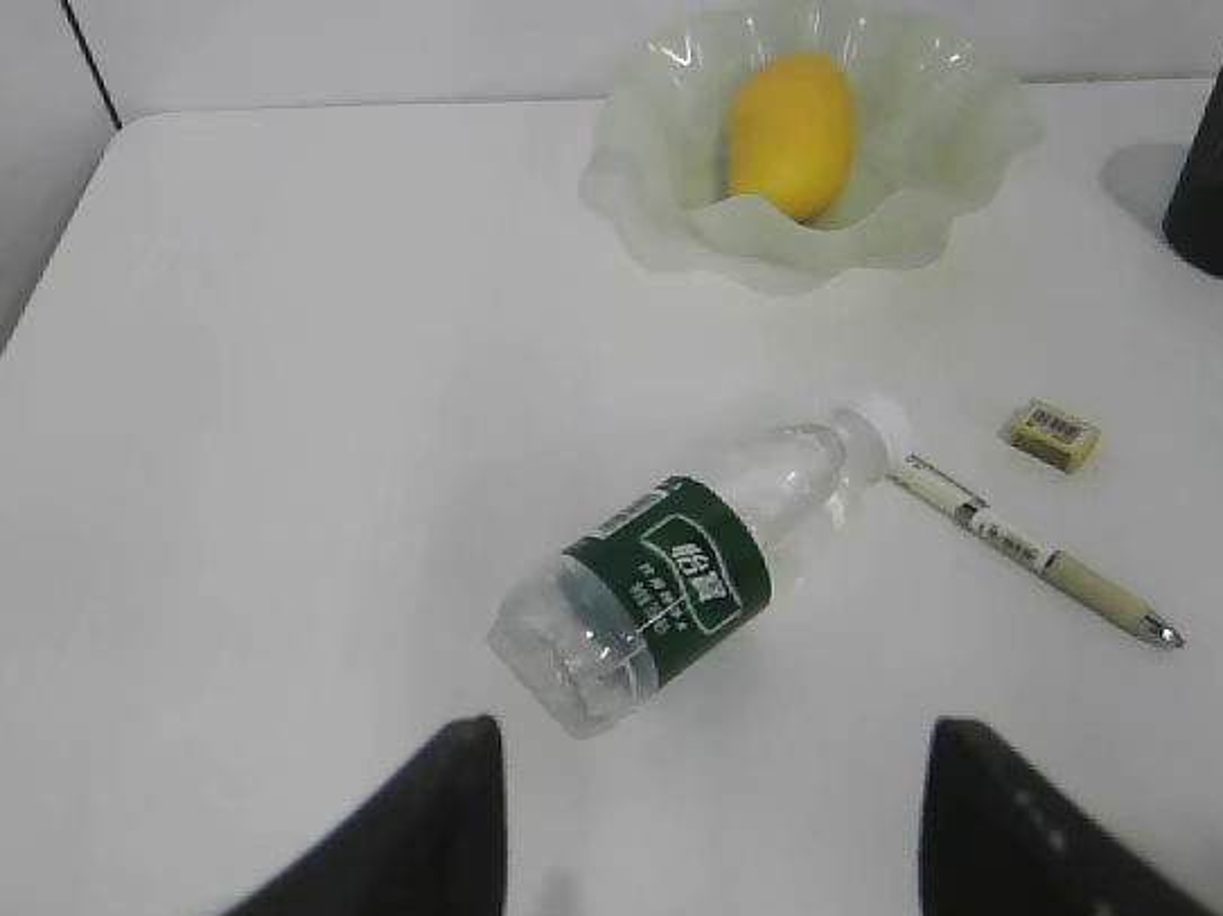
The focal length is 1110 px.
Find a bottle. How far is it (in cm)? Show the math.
Position in the image: (693, 558)
Edges: (662, 483), (759, 608)
Size in pixels = √((759 - 662)² + (608 - 483)²) = 158 px
Real size ≈ 5.6 cm
Distance from the camera = focal length · real size / size in pixels = 1110 · 5.6 / 158 = 39.3 cm
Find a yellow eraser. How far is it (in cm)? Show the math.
Position in the image: (1039, 429)
Edges: (1014, 416), (1089, 453)
Size in pixels = √((1089 - 1014)² + (453 - 416)²) = 84 px
Real size ≈ 3.4 cm
Distance from the camera = focal length · real size / size in pixels = 1110 · 3.4 / 84 = 44.9 cm
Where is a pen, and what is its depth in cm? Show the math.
Position in the image: (1054, 565)
Edges: (900, 466), (1181, 647)
Size in pixels = √((1181 - 900)² + (647 - 466)²) = 334 px
Real size ≈ 12.7 cm
Distance from the camera = focal length · real size / size in pixels = 1110 · 12.7 / 334 = 42.2 cm
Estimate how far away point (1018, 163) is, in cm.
61.7
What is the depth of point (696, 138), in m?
0.597
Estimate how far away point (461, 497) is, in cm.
46.1
